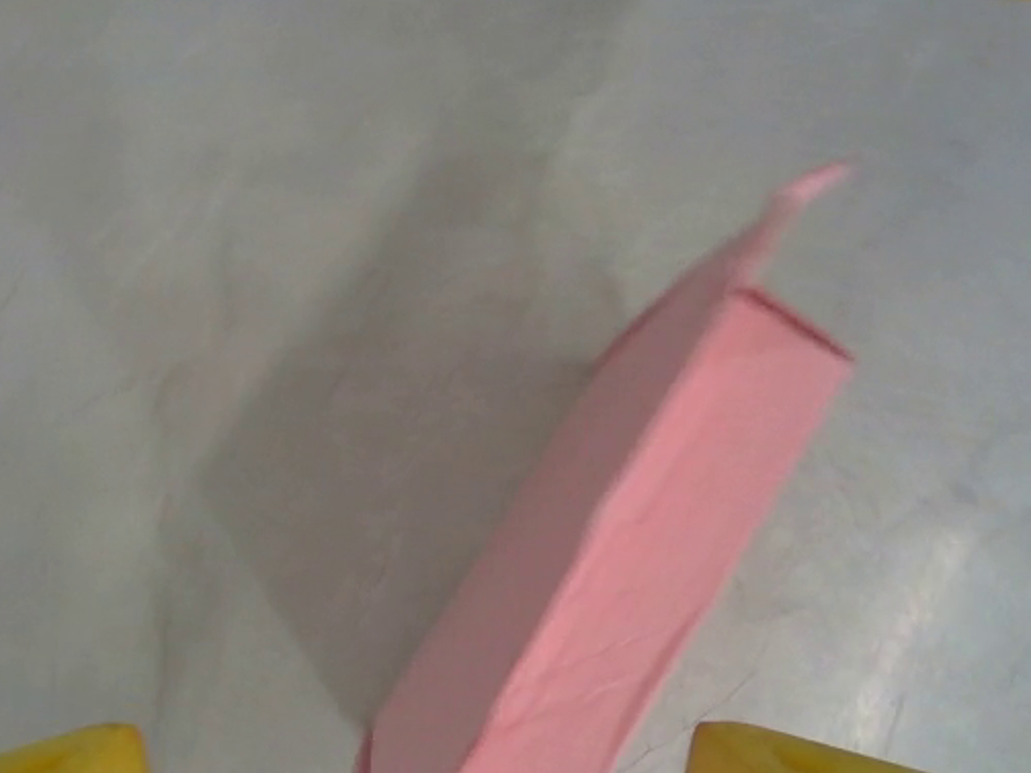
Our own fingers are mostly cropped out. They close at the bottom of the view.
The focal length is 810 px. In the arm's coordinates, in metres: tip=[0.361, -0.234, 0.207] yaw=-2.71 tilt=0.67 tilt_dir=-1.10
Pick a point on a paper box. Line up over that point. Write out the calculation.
Paper box: at (482, 726)
Going straight down, the gripper lands at: (429, 682)
Error right in the picture ≈ 0.011 m
Error up in the picture ≈ -0.001 m
Picture right, in the arm's axes = (cos(yaw), sin(yaw)) = (cos(-2.71), sin(-2.71)) = (-0.908, -0.418)
Picture up, in the arm's axes = (-sin(yaw), cos(yaw)) = (0.418, -0.908)
Move = error right × picture right + error up × picture up = 0.011 × (-0.908, -0.418) + (-0.001) × (0.418, -0.908) = (-0.010, -0.004) m
New position = tip + move = (0.361, -0.234) + (-0.010, -0.004) = (0.351, -0.238) m
Distance to move = √((-0.010)² + (-0.004)²) = 0.011 m
Lined up before moving (within 0.02 m)? 0.011 < 0.02, so yes
